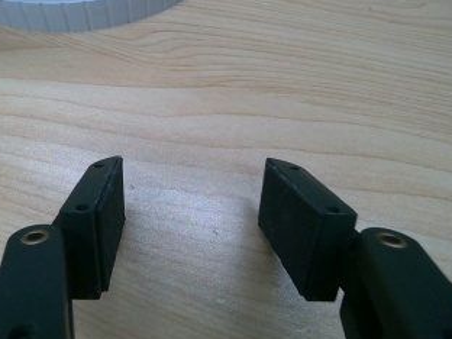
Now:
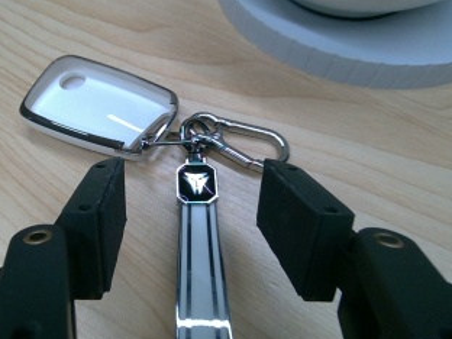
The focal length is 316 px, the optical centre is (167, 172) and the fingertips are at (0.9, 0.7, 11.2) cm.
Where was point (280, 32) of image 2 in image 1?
out of view
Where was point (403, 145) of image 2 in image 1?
[95, 75]
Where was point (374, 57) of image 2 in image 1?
out of view
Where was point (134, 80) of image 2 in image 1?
out of view
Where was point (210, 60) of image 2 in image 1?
out of view
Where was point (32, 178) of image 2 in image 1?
out of view
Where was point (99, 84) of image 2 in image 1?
out of view
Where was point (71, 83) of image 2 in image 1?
out of view
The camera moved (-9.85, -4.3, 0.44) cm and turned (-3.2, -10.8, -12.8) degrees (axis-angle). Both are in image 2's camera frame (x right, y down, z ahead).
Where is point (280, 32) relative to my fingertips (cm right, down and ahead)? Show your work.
Match in image 1: out of view, so can't triangulate
Depth by eye ≈ 15.5 cm
Right of the camera = (x − centre x) × depth ÷ focal length = (280 − 167) × 15.5 ÷ 316 = 5.5 cm
Down from the camera = (y − centre y) × depth ÷ focal length = (32 − 172) × 15.5 ÷ 316 = -6.9 cm
Offset = (right, down, depth) − fingertips = (5.5, -6.9, 15.5) − (0.9, 0.7, 11.2) = (4.6, -7.6, 4.3) cm
Between the fingers? no
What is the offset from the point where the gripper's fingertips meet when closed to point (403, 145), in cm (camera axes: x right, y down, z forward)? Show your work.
Match in image 1: (95, 75)
Lens distortion: small
Corrected for the turn = (95, 75) rotated by (3.2, 10.8, 12.8) degrees = (180, 50)
Shift in x = 180 − 403 = -223 px
Pixels from centre = 180 − 167 = 13 px
Depth = (focal length × move right − pixels from centre × move ahead) ÷ shift = (316 × (-9.85) − 13 × 0.44) ÷ (-223) = (-3112.6 − 5.72) ÷ (-223) = -3118.32 ÷ (-223) = 14.0 cm
Right of the camera = (x − centre x) × depth ÷ focal length = (403 − 167) × 14.0 ÷ 316 = 10.5 cm
Down from the camera = (y − centre y) × depth ÷ focal length = (145 − 172) × 14.0 ÷ 316 = -1.2 cm
Offset = (right, down, depth) − fingertips = (10.5, -1.2, 14.0) − (0.9, 0.7, 11.2) = (9.6, -1.9, 2.8) cm
Between the fingers? no
